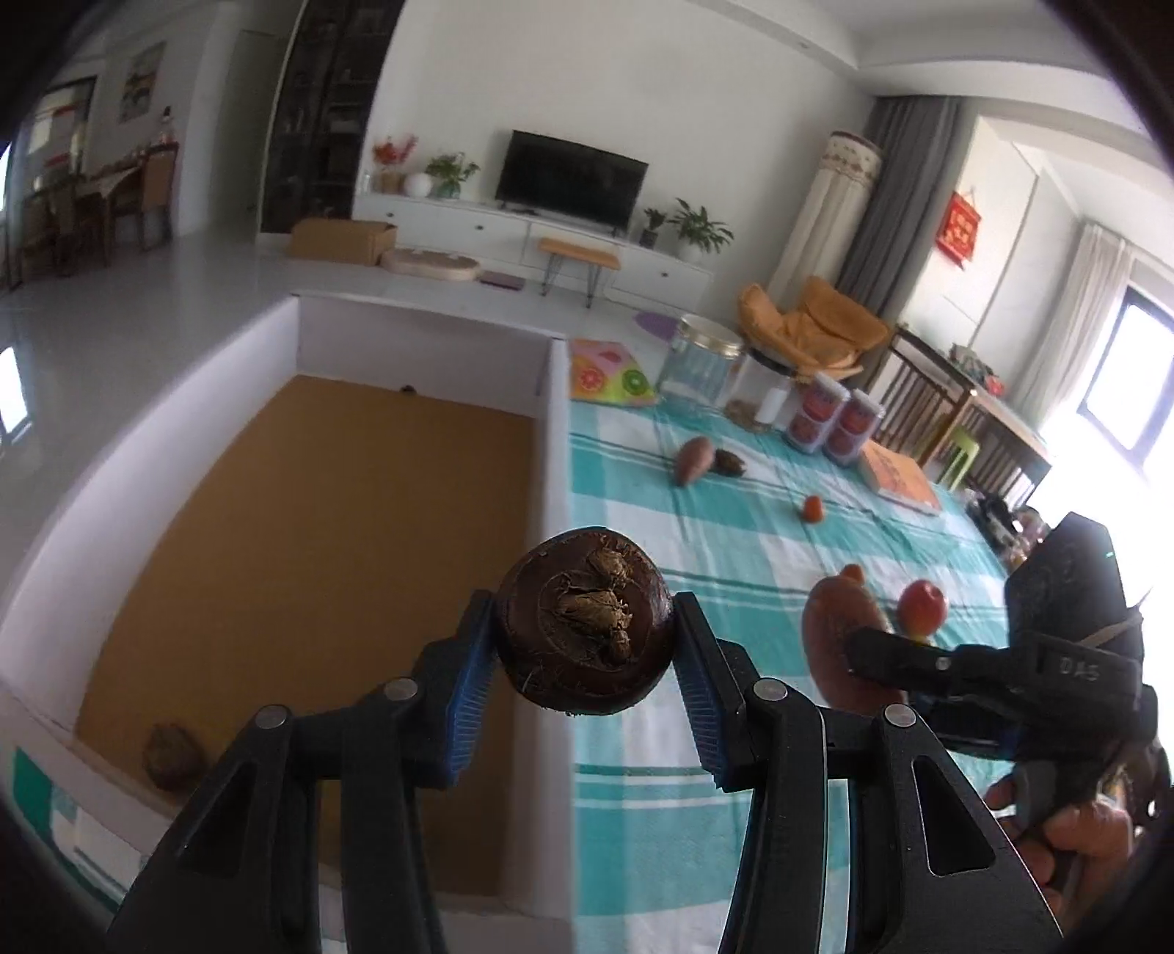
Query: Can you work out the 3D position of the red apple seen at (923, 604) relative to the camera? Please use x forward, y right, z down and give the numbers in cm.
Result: (38.2, 37.6, 13.0)
